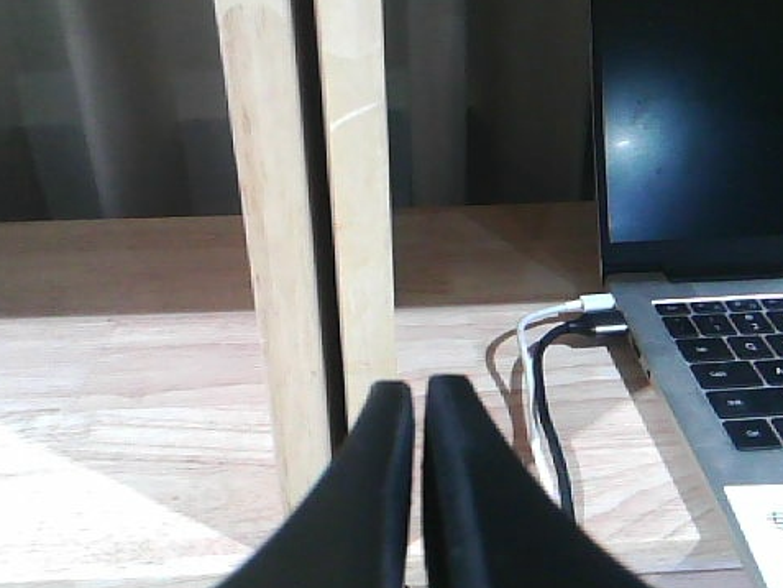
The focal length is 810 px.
### To center the gripper's aim on the laptop, which vertical direction in the camera picture?
Up

### What's the along-axis gap between the gripper tips and the laptop? A rough figure will do.
Approximately 35 cm

### left shift needed to align gripper with the laptop? Return a boolean.
False

